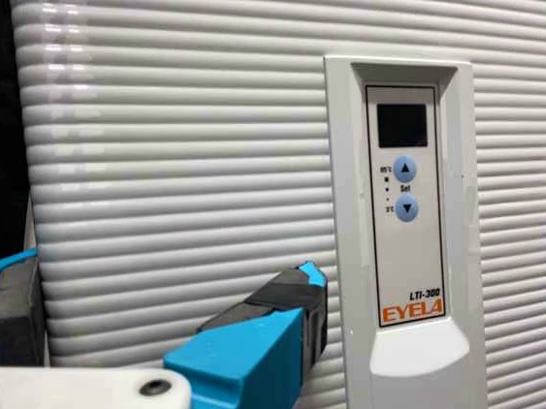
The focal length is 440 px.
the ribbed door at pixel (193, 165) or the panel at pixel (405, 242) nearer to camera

the ribbed door

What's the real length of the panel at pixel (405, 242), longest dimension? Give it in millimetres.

120 mm.

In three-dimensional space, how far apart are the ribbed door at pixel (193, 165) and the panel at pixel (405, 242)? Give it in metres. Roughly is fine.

Just about 0.11 m.

